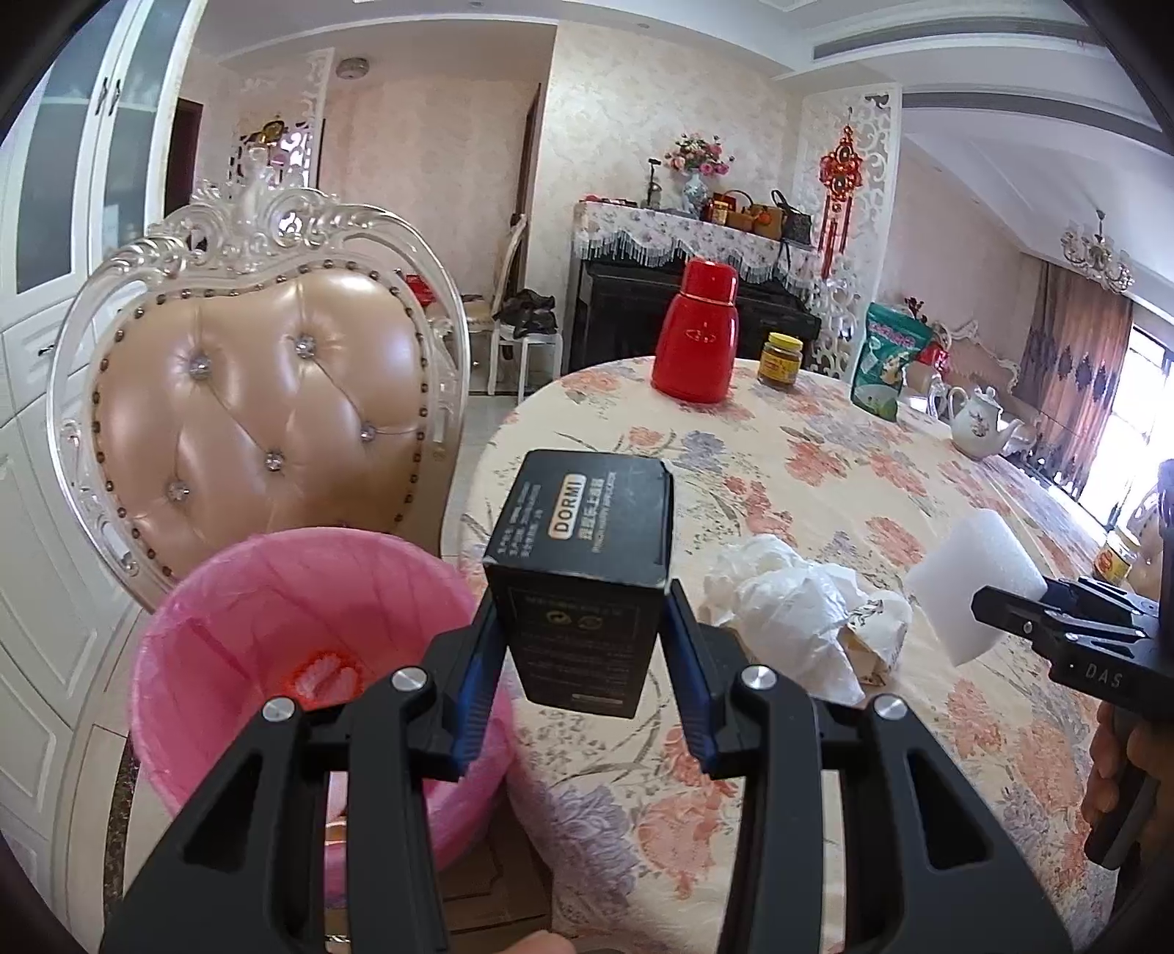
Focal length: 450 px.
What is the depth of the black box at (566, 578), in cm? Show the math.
Actual size ≈ 3.7 cm
Endpoints: (484, 568), (665, 591)
Size in the image = √((665 - 484)² + (591 - 568)²) = 182 px
Depth = focal length × actual size / size in the image = 450 × 3.7 / 182 = 9.1 cm
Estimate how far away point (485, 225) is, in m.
3.361
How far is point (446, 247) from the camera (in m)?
3.393
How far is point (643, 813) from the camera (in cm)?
19.0
